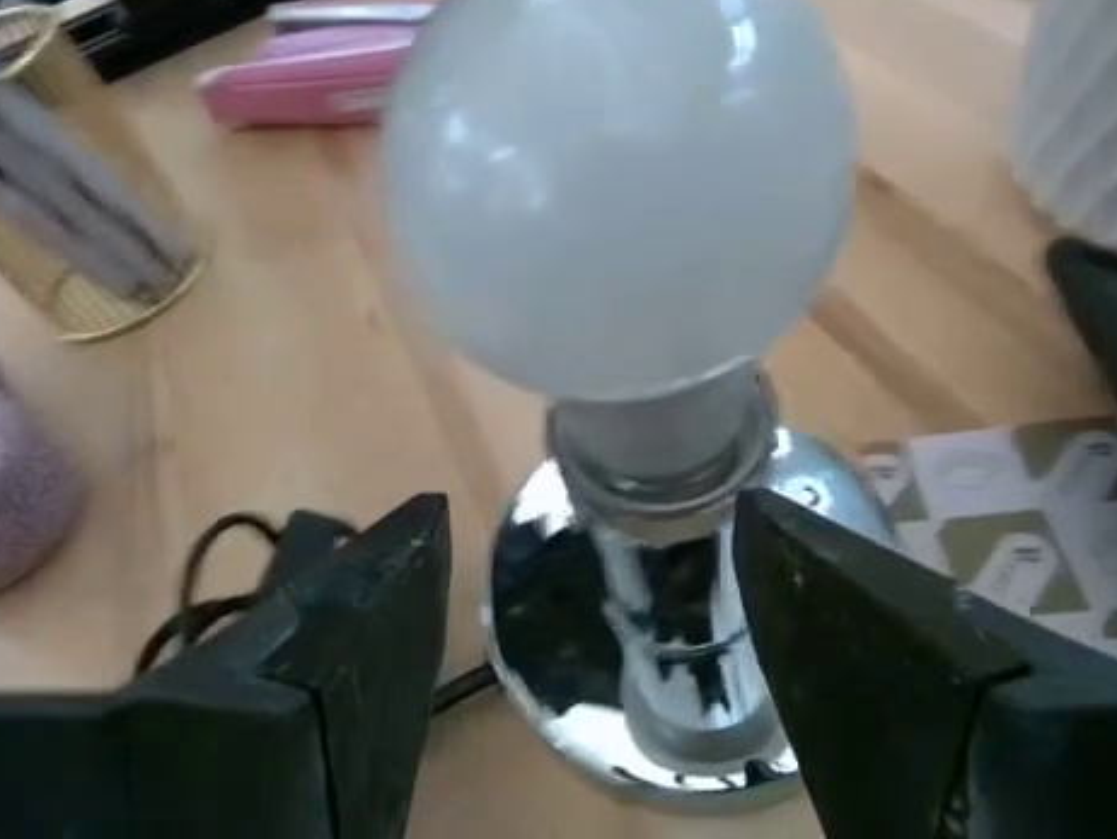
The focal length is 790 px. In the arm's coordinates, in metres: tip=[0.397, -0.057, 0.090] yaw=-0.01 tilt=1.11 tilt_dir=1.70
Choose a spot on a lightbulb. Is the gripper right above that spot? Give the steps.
Lightbulb: at (620, 126)
Where the gripper would land: (599, 541)
Error right in the picture ≈ 0.013 m
Error up in the picture ≈ 0.004 m
Picture right, in the arm's axes = (cos(yaw), sin(yaw)) = (cos(-0.01), sin(-0.01)) = (1.000, -0.010)
Picture up, in the arm's axes = (-sin(yaw), cos(yaw)) = (0.010, 1.000)
Move = error right · picture right + error up · picture up = 0.013 · (1.000, -0.010) + 0.004 · (0.010, 1.000) = (0.013, 0.004) m
New position = tip + move = (0.397, -0.057) + (0.013, 0.004) = (0.410, -0.053) m
Length of the move = √(0.013² + 0.004²) = 0.014 m
Lined up (within 0.02 m)? 0.014 < 0.02, so yes
